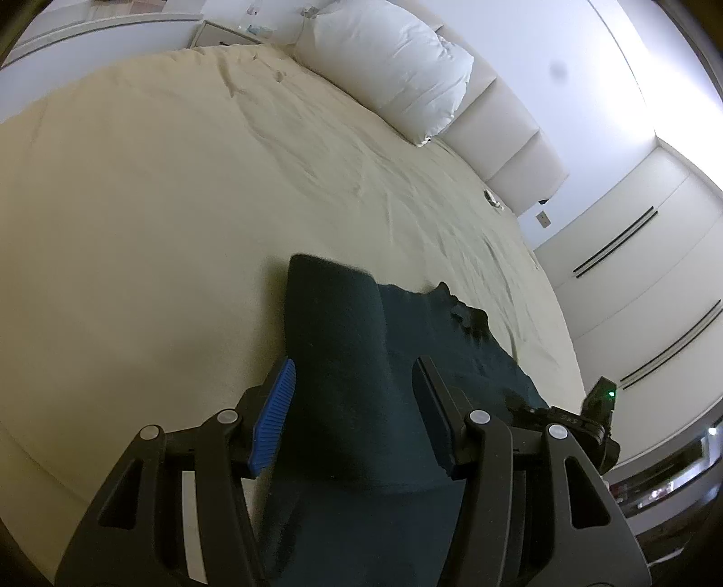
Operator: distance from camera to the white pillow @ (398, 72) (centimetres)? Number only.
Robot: 69.6
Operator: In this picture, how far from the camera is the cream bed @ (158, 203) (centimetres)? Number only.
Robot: 17.1
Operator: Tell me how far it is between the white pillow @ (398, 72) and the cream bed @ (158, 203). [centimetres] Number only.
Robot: 88.0
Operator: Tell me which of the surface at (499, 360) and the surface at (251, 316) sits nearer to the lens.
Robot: surface at (251, 316)
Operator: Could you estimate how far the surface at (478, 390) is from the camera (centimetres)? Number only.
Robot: 29.4
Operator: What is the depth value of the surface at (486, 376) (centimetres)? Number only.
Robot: 32.6
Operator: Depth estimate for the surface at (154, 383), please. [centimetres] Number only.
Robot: 11.8
